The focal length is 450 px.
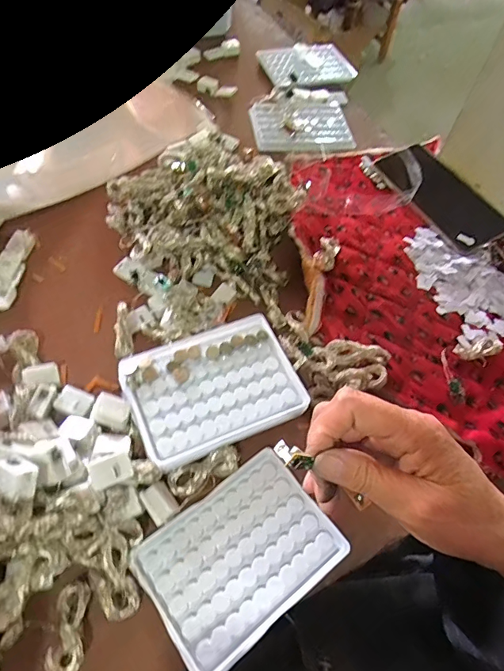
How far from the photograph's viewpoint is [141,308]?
1.402ft

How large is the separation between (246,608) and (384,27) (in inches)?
96.41

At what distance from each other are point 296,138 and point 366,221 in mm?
160

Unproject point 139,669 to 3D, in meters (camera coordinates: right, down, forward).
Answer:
(-0.070, 0.207, 0.280)

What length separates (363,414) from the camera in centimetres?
25.1

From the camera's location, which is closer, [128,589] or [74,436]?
[128,589]

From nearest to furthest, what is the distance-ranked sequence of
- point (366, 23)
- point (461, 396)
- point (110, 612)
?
point (110, 612) → point (461, 396) → point (366, 23)

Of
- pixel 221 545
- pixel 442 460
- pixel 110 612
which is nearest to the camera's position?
pixel 442 460

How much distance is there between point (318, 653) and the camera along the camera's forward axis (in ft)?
1.236

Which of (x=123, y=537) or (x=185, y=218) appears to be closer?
(x=123, y=537)

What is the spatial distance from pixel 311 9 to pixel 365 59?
13.24 inches

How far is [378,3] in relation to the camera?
2.041 metres

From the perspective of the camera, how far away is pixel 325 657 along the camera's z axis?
373 mm

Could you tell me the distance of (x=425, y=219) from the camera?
0.519 m

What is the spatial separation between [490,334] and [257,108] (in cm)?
41.4

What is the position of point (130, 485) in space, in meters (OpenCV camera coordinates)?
(-0.088, 0.108, 0.325)

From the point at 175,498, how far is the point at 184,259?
0.220 metres

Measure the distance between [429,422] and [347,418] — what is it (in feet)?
0.149

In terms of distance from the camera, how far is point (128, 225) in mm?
468

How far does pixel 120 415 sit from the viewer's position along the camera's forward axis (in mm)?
341

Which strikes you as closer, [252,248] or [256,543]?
[256,543]

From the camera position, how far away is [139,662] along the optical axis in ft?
0.925

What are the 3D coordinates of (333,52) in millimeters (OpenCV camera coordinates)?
(124, -432, 689)
